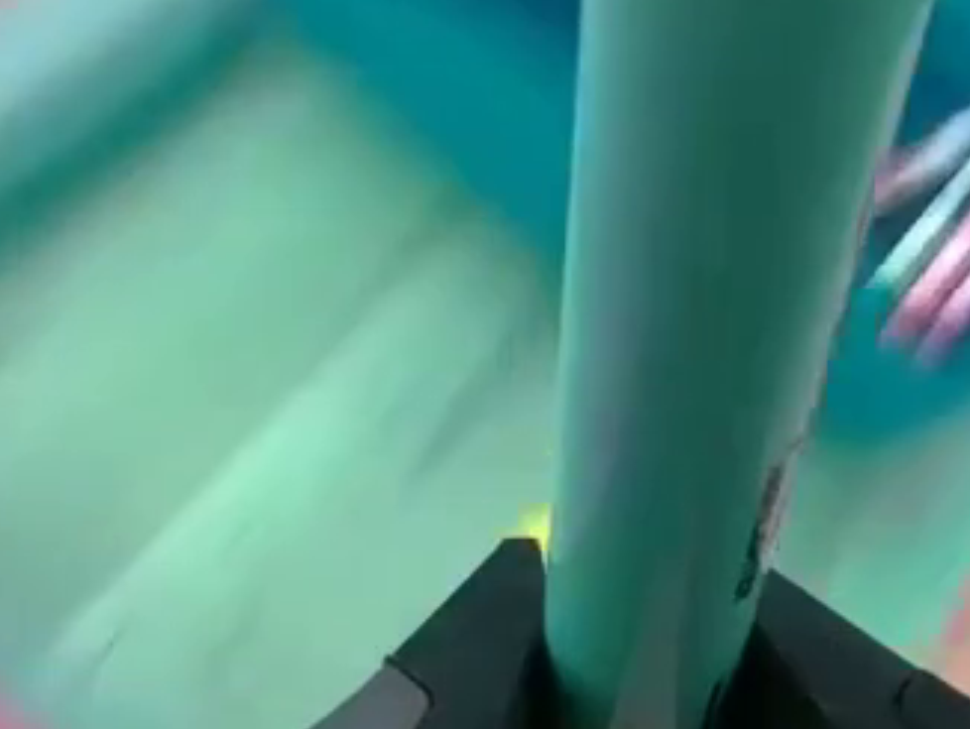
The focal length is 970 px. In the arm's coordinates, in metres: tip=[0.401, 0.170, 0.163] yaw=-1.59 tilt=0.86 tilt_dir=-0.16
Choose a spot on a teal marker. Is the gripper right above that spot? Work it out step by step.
Teal marker: at (736, 239)
Spot straight below the gripper: (637, 596)
Error right in the image ≈ -0.009 m, after correcting for the viewing angle (in raw pixels, the point is right of the landing spot)
Error up in the image ≈ 0.000 m
Image right, in the arm's axes = (cos(yaw), sin(yaw)) = (cos(-1.59), sin(-1.59)) = (-0.019, -1.000)
Image up, in the arm's axes = (-sin(yaw), cos(yaw)) = (1.000, -0.019)
Move = error right × image right + error up × image up = -0.009 × (-0.019, -1.000) + 0.000 × (1.000, -0.019) = (0.000, 0.009) m
Goal = tip + move = (0.401, 0.170) + (0.000, 0.009) = (0.401, 0.179) m
Length of the move = √(0.000² + 0.009²) = 0.009 m
Lined up (within 0.02 m)? 0.009 < 0.02, so yes
